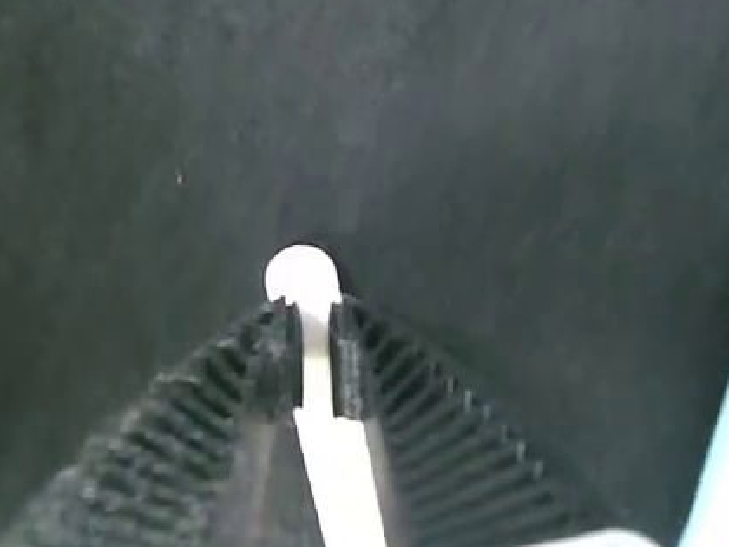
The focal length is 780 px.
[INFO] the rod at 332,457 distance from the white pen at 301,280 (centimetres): 3
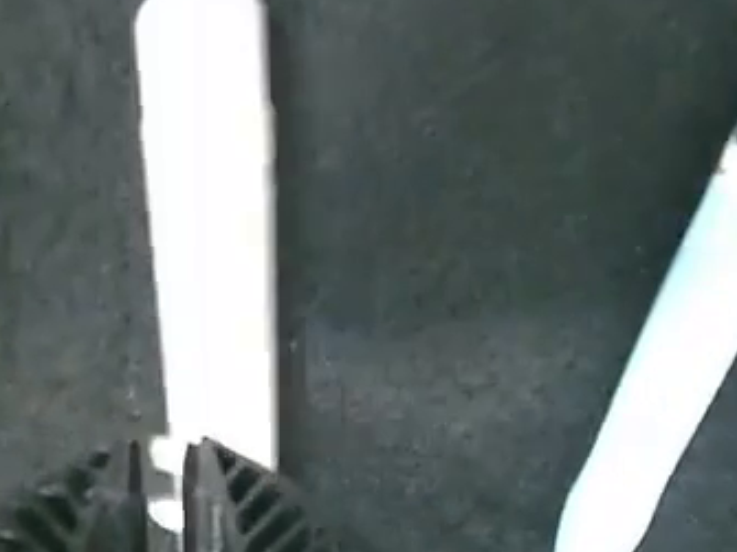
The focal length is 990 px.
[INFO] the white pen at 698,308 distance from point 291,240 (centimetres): 5
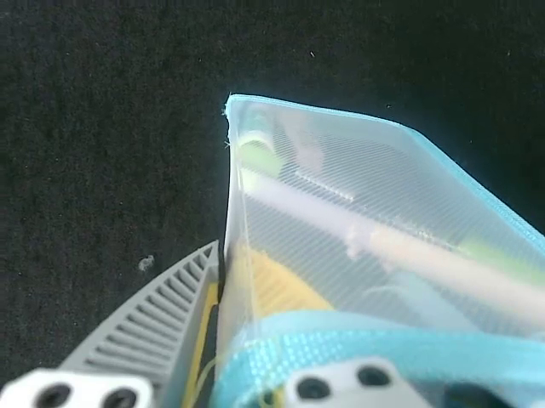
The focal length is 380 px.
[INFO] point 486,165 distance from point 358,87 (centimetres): 11
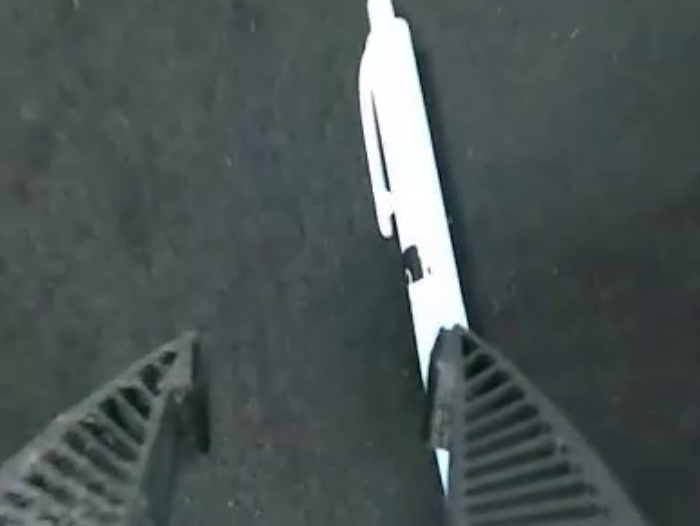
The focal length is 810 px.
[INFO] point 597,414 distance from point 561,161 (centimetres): 6
